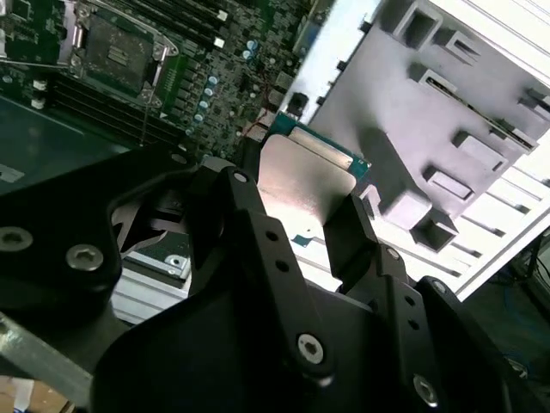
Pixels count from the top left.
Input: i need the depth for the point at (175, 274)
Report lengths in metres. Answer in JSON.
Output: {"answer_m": 0.266}
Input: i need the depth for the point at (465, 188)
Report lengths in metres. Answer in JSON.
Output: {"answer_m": 0.381}
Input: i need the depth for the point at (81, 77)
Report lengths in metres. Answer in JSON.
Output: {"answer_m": 0.335}
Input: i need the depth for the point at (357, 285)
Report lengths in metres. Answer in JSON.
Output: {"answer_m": 0.113}
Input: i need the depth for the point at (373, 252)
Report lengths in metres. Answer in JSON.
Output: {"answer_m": 0.122}
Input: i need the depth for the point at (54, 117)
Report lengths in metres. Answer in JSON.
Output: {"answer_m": 0.357}
